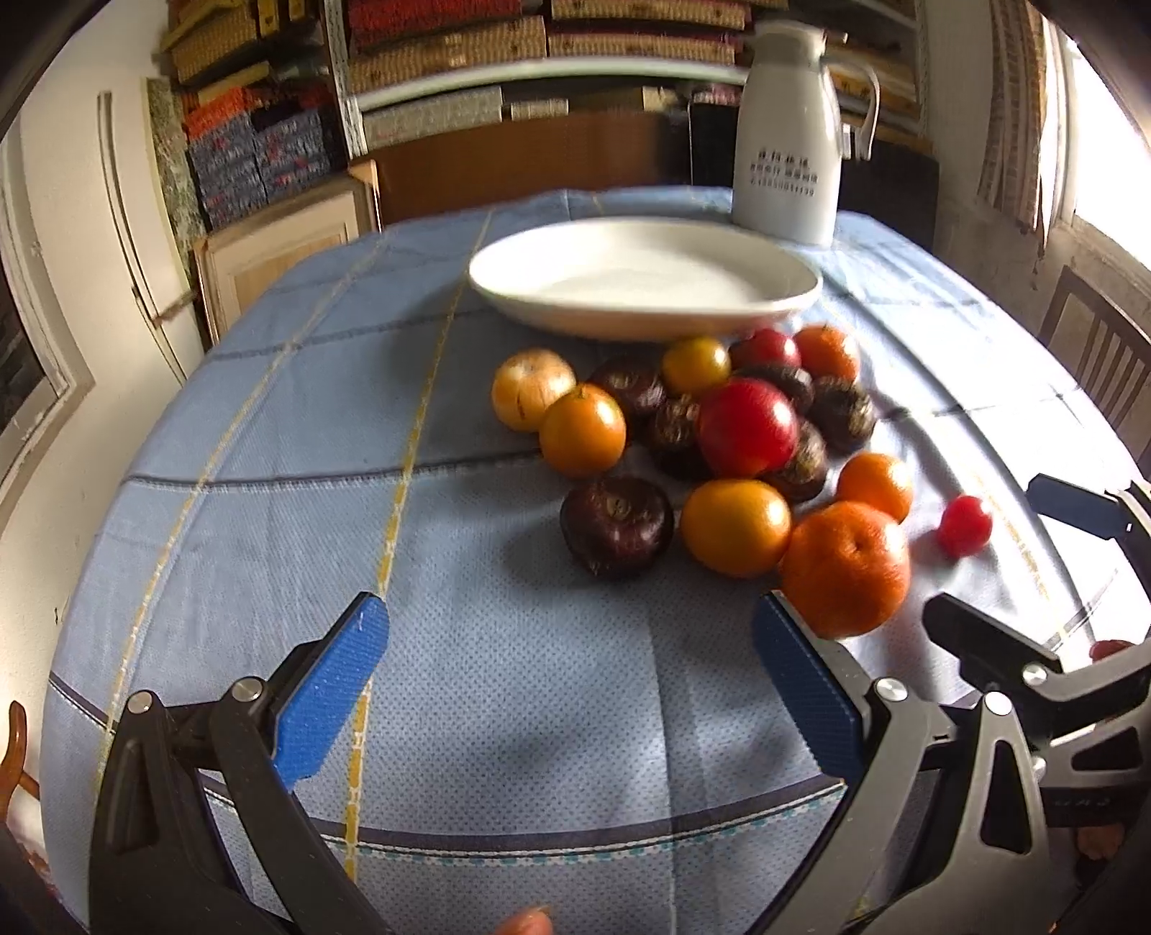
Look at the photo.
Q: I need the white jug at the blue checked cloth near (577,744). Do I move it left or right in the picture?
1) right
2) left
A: 2)
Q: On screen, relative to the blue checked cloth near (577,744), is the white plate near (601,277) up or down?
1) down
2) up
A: 2)
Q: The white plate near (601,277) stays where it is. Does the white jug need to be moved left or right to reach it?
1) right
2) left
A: 2)
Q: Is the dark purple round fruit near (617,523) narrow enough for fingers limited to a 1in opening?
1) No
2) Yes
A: 1)
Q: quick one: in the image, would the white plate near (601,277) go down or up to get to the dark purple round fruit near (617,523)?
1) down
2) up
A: 1)
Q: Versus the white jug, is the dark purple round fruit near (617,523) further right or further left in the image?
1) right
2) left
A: 2)
